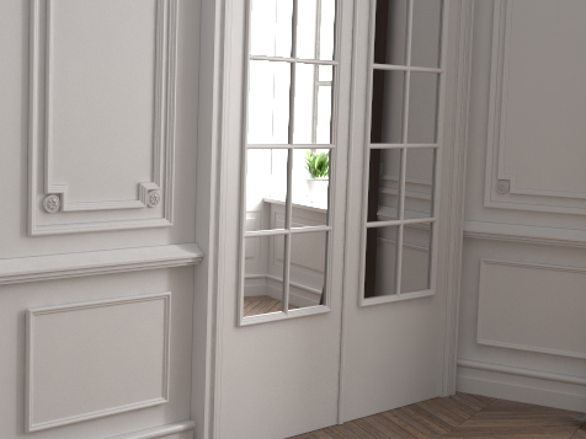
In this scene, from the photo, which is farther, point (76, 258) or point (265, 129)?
point (265, 129)

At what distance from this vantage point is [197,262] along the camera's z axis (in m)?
3.97

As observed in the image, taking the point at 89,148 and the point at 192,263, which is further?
the point at 192,263

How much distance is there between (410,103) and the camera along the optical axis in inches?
186

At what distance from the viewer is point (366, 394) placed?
4.71m

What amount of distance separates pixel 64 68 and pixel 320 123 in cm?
119

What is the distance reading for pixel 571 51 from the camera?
485 centimetres

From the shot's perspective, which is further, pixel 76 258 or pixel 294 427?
pixel 294 427

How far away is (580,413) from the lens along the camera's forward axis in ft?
16.1

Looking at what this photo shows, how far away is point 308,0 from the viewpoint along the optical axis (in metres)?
4.22

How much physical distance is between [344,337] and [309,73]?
1.11m

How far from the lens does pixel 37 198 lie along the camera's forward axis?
350 centimetres

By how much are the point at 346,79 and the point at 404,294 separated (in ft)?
3.35

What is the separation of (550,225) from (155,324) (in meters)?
2.00

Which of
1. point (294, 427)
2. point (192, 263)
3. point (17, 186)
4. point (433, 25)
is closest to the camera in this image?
point (17, 186)

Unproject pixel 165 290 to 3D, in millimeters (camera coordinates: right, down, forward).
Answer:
(-459, 257, 3916)

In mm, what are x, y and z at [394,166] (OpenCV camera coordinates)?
(437, -229, 4697)

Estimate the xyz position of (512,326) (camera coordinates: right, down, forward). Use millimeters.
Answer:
(1017, 496, 5066)

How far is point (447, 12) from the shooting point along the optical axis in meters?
4.83

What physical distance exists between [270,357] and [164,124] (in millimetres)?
1037

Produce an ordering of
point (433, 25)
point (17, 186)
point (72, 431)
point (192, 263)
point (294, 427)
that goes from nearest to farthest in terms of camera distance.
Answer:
point (17, 186)
point (72, 431)
point (192, 263)
point (294, 427)
point (433, 25)

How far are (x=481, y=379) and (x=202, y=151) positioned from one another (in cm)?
198

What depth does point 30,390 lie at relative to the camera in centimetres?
353
